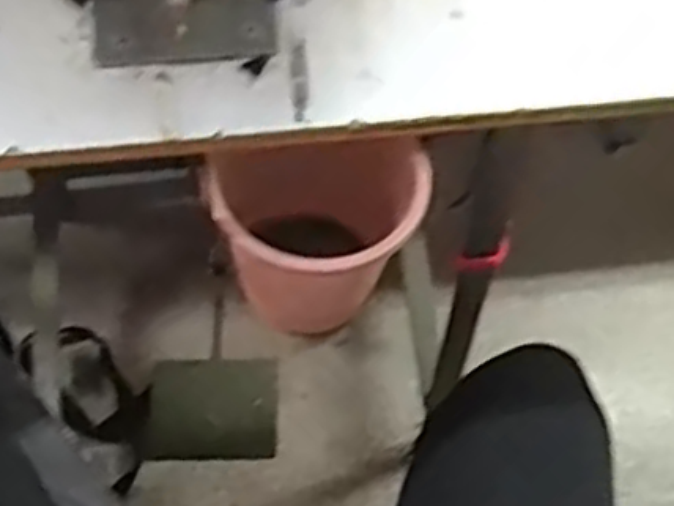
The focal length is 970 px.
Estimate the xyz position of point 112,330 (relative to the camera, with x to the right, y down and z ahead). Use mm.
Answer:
(-271, 95, 1154)

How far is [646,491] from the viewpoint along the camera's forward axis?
43.45 inches

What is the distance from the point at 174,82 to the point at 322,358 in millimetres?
683

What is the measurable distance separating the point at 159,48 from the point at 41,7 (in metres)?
0.065

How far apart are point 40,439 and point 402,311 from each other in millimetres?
623

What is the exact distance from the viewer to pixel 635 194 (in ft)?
4.373

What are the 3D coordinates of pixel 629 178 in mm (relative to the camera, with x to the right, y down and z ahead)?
(383, -91, 1325)

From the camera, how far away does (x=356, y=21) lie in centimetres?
52.5

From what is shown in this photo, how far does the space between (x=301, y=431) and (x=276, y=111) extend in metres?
0.676

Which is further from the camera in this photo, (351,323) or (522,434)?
(351,323)

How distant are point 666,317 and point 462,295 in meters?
0.483

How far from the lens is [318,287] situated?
40.05 inches

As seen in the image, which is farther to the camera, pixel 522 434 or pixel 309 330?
pixel 309 330

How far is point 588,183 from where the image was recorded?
132.0cm

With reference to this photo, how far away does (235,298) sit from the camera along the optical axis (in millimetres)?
1169

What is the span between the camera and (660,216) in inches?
53.03

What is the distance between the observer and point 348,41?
518 mm

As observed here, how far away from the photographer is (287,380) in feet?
3.690

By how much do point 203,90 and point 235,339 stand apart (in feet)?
2.118

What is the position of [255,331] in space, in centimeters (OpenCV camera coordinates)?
(-9.6, 9.5, 113.7)
